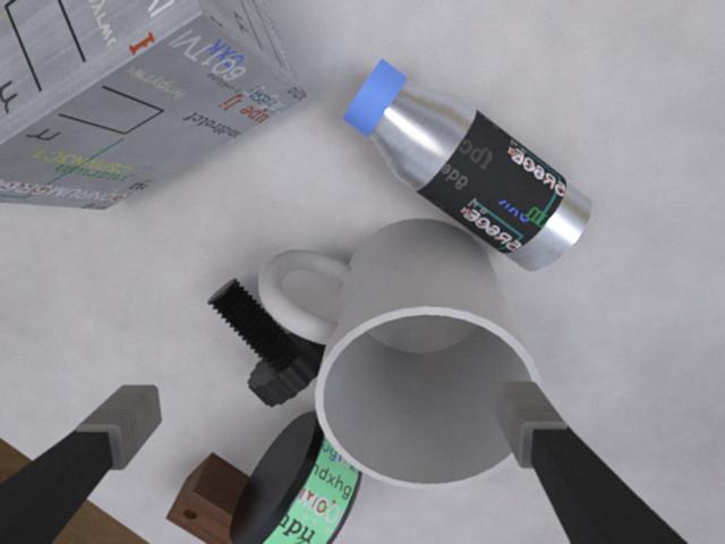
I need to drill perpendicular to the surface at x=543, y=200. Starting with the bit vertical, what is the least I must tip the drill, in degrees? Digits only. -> 27
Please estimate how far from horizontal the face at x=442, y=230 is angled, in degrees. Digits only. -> 90
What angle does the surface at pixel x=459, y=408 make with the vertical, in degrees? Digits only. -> 0
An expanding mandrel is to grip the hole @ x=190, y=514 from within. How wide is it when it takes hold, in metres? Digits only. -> 0.01
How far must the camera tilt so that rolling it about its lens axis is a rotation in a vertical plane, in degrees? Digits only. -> 66
